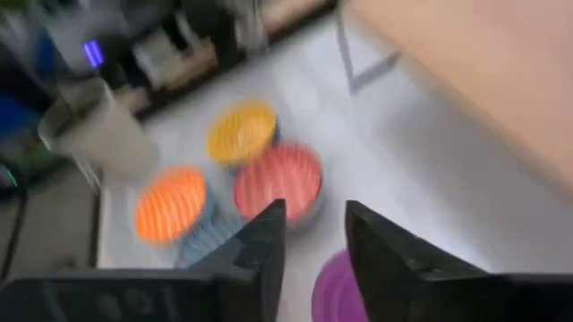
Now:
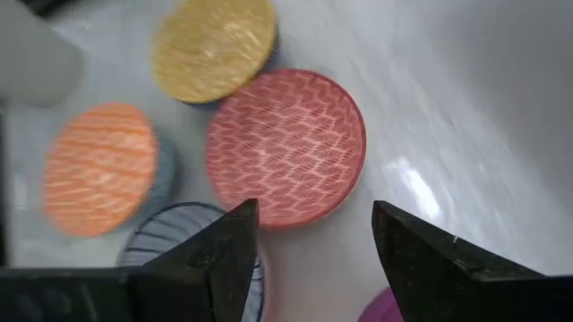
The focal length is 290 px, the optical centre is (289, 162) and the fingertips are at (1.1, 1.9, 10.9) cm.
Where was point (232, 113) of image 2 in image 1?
[251, 171]
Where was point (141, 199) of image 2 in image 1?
[195, 220]
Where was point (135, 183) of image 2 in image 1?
[191, 212]
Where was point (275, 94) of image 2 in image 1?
[277, 161]
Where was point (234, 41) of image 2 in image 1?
[252, 133]
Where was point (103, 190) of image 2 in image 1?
[171, 216]
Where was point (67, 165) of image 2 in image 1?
[151, 204]
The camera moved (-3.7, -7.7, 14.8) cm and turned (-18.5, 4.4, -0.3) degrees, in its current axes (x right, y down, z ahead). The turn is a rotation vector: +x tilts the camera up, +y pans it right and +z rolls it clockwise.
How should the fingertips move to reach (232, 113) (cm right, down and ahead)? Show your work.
In image 1: (251, 171)
Lens distortion: small
Corrected for the turn = (251, 171) rotated by (18.5, -4.4, 0.3) degrees = (226, 74)
Shift in y = 74 - 113 = -39 px
Pixels from centre = 74 - 162 = -88 px
Depth = (focal length * move down - pixels from centre * move ahead) / shift = (290 * (-7.7) - (-88) * 14.8) / (-39) = (-2233 - (-1302.4)) / (-39) = -930.6 / (-39) = 23.9 cm
Right of the camera = (x - centre x) * depth / focal length = (232 - 289) * 23.9 / 290 = -4.7 cm
Down from the camera = (y - centre y) * depth / focal length = (113 - 162) * 23.9 / 290 = -4.0 cm
From the fingertips = (right, down, depth) - fingertips = (-4.7, -4.0, 23.9) - (1.1, 1.9, 10.9) = (-5.8, -5.9, 13.0) cm
Between the fingers? no
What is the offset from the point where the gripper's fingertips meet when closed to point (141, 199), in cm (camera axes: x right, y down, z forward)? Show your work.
In image 1: (195, 220)
Lens distortion: small
Corrected for the turn = (195, 220) rotated by (18.5, -4.4, 0.3) degrees = (171, 125)
Shift in y = 125 - 199 = -74 px
Pixels from centre = 125 - 162 = -37 px
Depth = (focal length * move down - pixels from centre * move ahead) / shift = (290 * (-7.7) - (-37) * 14.8) / (-74) = (-2233 - (-547.6)) / (-74) = -1685.4 / (-74) = 22.8 cm
Right of the camera = (x - centre x) * depth / focal length = (141 - 289) * 22.8 / 290 = -11.6 cm
Down from the camera = (y - centre y) * depth / focal length = (199 - 162) * 22.8 / 290 = 2.9 cm
From the fingertips = (right, down, depth) - fingertips = (-11.6, 2.9, 22.8) - (1.1, 1.9, 10.9) = (-12.7, 1.0, 11.9) cm
Between the fingers? no
